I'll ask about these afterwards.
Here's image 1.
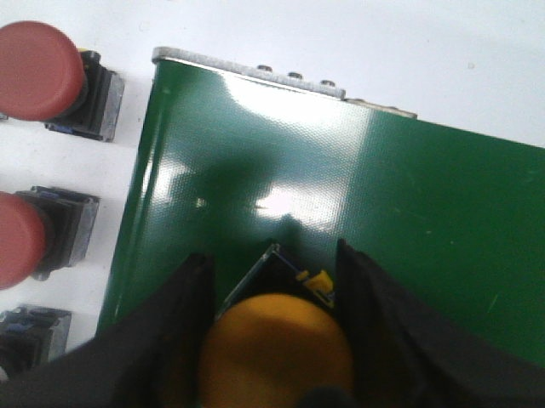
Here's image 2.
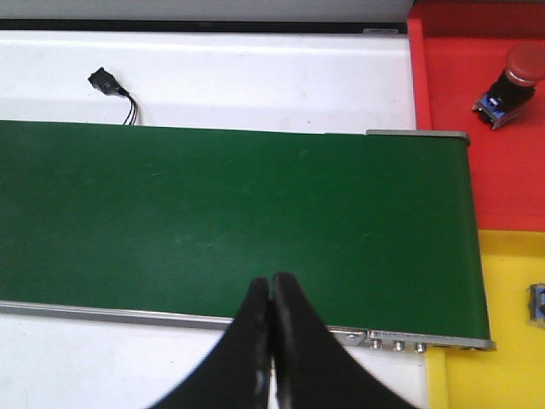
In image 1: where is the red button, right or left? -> Left
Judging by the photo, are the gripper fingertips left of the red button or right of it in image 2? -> Left
